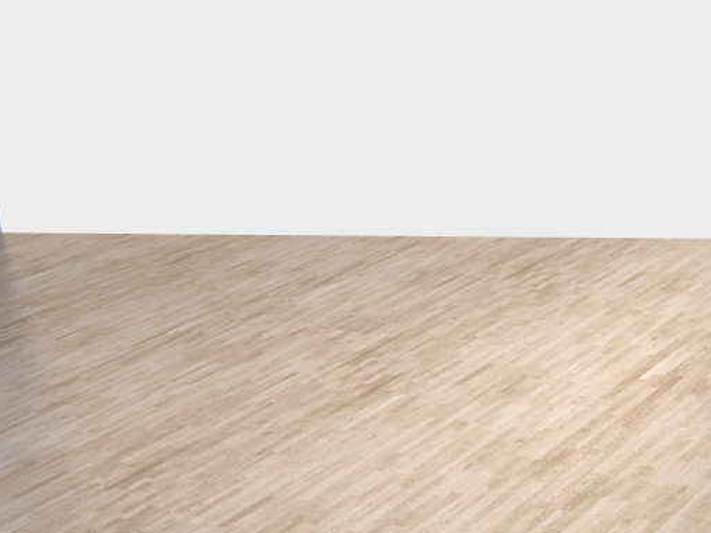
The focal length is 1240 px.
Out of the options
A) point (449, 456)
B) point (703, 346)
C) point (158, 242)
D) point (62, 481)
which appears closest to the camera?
point (449, 456)

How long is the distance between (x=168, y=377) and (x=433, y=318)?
3.39 ft

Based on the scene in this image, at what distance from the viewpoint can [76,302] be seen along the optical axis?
6.05 m

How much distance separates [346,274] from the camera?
5699 mm

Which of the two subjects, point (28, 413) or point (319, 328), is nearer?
point (28, 413)

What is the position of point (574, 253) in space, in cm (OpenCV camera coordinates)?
(93, -6, 540)

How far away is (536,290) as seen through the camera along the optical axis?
4941mm

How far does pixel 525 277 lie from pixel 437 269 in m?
0.50

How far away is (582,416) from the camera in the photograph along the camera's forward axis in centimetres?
360

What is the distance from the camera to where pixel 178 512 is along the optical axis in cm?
336

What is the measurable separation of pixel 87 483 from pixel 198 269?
274 centimetres

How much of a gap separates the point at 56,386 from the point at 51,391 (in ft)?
0.15

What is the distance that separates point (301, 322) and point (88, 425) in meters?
1.14

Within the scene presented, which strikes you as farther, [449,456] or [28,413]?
[28,413]

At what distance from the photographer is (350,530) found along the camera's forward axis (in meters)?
3.10

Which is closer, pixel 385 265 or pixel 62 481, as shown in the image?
pixel 62 481

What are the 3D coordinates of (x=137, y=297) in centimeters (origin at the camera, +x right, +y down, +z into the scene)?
(-105, 15, 595)

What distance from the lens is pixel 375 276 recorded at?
18.3 feet

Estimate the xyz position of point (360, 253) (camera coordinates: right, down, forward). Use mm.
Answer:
(21, -62, 6070)

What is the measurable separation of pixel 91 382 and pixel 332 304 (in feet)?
3.61

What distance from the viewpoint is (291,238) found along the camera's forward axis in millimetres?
6708

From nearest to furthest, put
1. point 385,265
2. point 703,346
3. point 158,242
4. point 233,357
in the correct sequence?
point 703,346 → point 233,357 → point 385,265 → point 158,242

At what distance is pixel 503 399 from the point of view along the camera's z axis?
12.6 ft
